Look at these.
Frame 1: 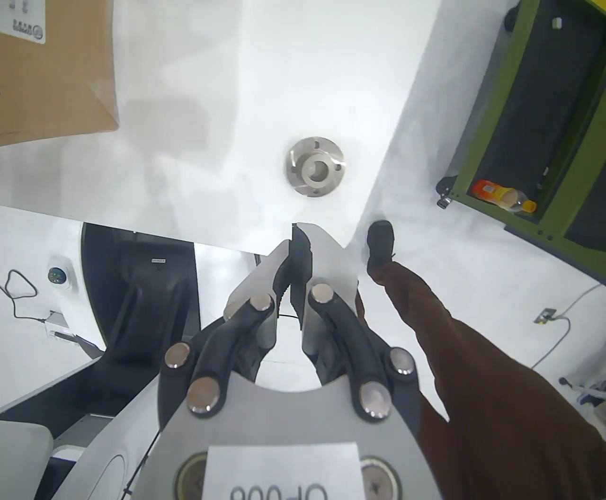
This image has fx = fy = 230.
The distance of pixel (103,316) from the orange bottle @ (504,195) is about 1258 mm.
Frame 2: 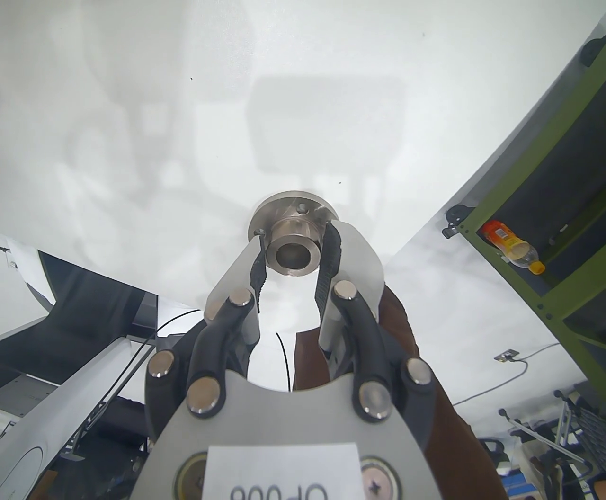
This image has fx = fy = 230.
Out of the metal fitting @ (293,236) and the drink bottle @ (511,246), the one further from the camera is the drink bottle.
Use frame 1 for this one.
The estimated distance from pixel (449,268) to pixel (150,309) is 1243 mm.
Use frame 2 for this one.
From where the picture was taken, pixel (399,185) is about 119 mm away.
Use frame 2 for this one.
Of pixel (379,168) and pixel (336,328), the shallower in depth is pixel (336,328).
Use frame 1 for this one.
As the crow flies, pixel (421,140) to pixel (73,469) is 1147 mm.
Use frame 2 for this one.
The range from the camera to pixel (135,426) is 1082 mm.
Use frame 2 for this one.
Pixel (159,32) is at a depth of 89 mm.
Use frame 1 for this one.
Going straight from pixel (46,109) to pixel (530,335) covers 2208 mm.
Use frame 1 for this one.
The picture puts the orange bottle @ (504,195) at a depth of 650 mm.
